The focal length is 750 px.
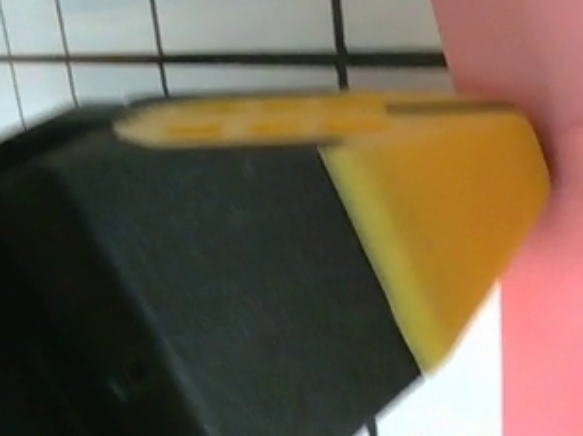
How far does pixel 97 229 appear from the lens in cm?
9.9

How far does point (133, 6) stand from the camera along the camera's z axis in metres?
0.26

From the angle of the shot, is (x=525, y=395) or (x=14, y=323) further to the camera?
(x=525, y=395)

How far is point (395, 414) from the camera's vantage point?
0.573ft

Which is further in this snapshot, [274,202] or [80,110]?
[80,110]

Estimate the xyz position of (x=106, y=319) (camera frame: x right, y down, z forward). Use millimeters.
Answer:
(-25, 14, 107)

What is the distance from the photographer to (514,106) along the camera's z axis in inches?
4.80

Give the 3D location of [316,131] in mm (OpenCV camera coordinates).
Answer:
(4, -12, 106)

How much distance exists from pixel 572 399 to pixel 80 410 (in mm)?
80

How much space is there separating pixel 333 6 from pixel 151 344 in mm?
88

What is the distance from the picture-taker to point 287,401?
10.5cm

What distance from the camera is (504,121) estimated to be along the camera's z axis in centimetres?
11.0

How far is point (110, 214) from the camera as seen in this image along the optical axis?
0.10 meters

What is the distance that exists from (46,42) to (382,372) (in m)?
0.29

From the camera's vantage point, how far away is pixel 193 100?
0.14 meters

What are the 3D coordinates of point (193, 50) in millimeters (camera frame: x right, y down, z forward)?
(-28, -49, 225)

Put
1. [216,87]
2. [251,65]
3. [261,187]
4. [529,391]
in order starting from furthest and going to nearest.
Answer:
[216,87]
[251,65]
[529,391]
[261,187]

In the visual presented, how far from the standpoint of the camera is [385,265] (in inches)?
3.88

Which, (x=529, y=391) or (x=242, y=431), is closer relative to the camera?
(x=242, y=431)

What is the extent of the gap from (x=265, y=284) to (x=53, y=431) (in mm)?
37

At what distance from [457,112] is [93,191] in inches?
2.17

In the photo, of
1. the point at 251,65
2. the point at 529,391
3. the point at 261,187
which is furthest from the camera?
the point at 251,65
